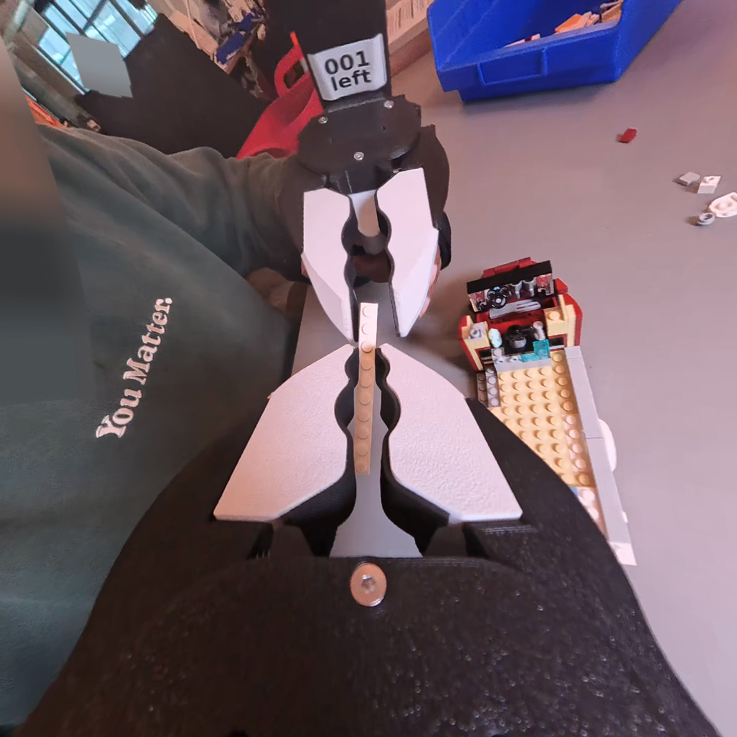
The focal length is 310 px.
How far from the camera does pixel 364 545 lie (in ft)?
0.73

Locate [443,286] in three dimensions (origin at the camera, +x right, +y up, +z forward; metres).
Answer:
(0.071, 0.078, 0.293)

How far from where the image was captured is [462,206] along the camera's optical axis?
0.33 metres

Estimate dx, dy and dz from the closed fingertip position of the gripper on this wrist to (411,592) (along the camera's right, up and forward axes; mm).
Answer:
(7, -44, -95)

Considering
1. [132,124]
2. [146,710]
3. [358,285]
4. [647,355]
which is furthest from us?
[132,124]

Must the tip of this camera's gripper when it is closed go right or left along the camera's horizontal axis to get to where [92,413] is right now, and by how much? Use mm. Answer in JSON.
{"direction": "left", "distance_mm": 196}

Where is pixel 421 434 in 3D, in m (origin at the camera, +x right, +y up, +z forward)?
(0.014, -0.018, 0.083)

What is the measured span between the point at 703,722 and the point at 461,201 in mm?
373

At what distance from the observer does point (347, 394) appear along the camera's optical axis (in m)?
0.10

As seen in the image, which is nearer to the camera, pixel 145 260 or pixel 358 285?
pixel 145 260

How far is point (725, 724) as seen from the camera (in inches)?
4.76

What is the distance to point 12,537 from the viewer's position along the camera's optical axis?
178 millimetres

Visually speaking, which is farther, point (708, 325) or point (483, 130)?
point (483, 130)

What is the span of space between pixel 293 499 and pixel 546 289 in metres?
0.20

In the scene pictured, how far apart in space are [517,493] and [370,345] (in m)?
0.09

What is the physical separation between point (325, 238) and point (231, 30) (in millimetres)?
4949

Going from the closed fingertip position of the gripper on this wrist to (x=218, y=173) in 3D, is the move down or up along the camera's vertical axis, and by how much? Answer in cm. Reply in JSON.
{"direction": "up", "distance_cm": 21.4}

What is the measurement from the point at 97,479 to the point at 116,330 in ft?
0.36

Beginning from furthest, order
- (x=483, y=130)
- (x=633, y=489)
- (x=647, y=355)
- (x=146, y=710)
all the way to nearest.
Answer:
1. (x=483, y=130)
2. (x=647, y=355)
3. (x=633, y=489)
4. (x=146, y=710)

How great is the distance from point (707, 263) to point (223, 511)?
29.1 cm

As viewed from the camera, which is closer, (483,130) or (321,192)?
(321,192)

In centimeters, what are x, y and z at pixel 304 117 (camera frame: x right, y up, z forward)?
(-13.5, 52.8, 65.0)

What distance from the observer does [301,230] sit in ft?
0.56

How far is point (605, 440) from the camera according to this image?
0.528 feet

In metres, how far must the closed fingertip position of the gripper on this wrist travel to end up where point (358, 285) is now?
0.22

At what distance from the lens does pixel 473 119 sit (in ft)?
1.28

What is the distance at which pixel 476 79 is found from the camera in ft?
1.18
